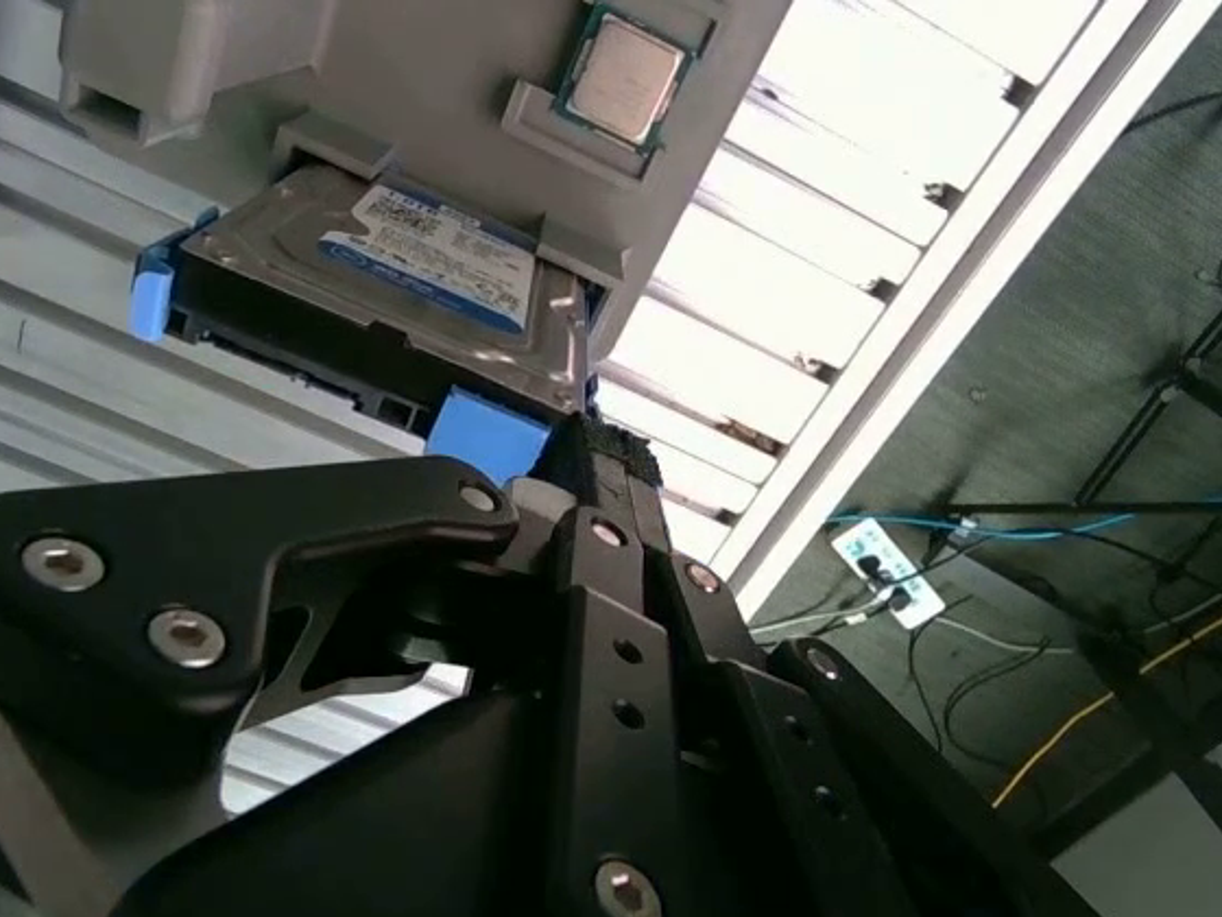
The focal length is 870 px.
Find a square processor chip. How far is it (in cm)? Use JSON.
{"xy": [625, 75], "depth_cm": 29.1}
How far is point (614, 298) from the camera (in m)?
0.308
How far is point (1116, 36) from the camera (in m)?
0.297
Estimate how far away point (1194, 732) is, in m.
1.213
